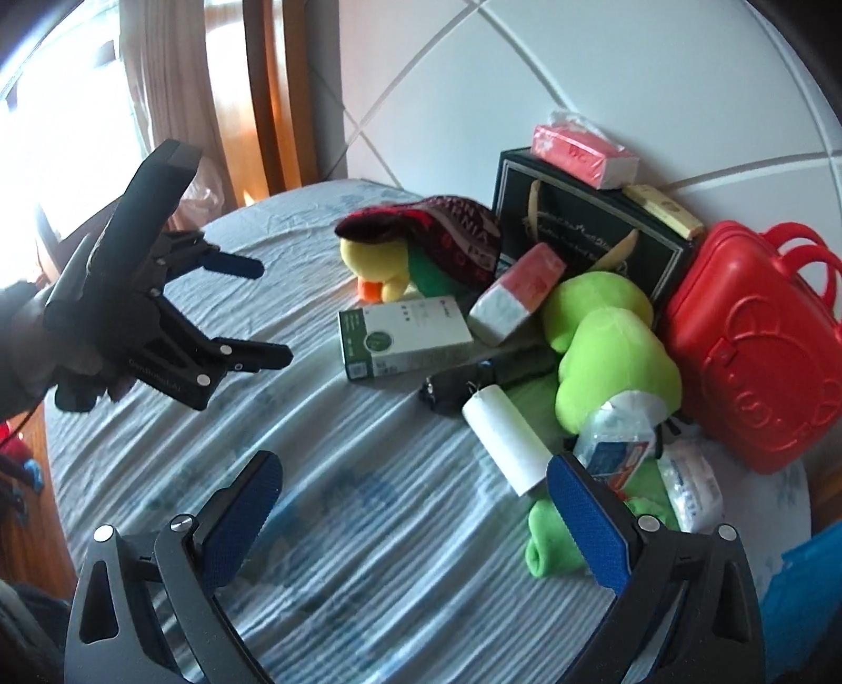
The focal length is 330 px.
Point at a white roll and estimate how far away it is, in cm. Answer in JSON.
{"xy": [521, 456], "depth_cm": 25.9}
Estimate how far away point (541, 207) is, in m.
0.376
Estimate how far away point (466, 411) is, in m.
0.298
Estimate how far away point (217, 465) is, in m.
0.278
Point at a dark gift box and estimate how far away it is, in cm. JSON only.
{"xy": [580, 222], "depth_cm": 34.6}
